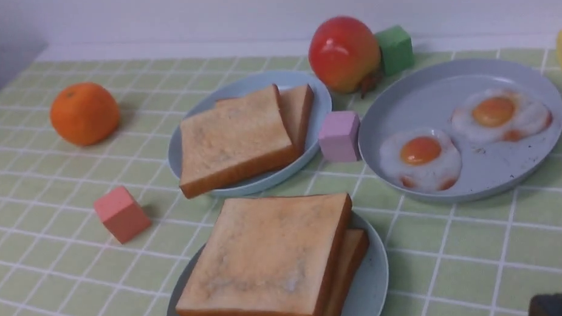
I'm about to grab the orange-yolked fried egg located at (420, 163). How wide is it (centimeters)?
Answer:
7.6
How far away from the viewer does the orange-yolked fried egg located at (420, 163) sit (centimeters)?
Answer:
50.3
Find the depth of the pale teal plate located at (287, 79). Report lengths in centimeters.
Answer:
63.2
